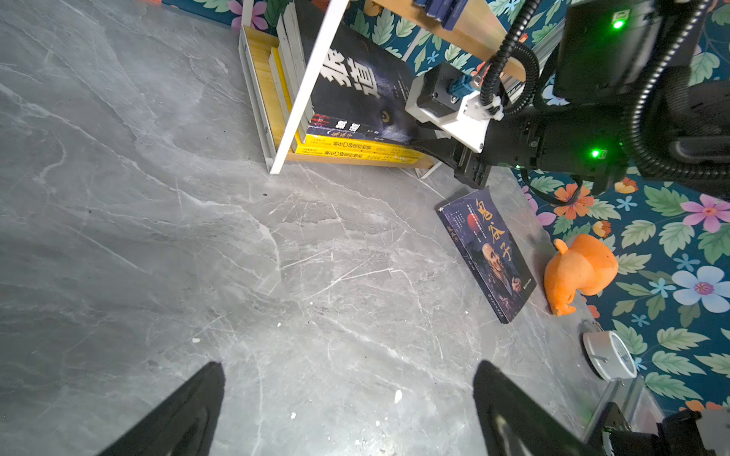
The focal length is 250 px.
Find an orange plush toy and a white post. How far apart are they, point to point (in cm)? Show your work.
Orange plush toy: at (581, 268), depth ~ 52.4 cm
White post: at (325, 40), depth ~ 18.7 cm
Gap across the image ~ 53.7 cm
Depth gap = 52.4 - 18.7 = 33.7 cm
Straight-line distance = sqrt(gap across the image**2 + depth gap**2) = sqrt(53.7**2 + 33.7**2) = 63.4 cm
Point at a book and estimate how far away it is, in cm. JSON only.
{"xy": [470, 216], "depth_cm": 48.0}
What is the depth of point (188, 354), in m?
0.207
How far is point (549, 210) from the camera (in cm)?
72.0
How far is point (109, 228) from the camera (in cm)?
21.4
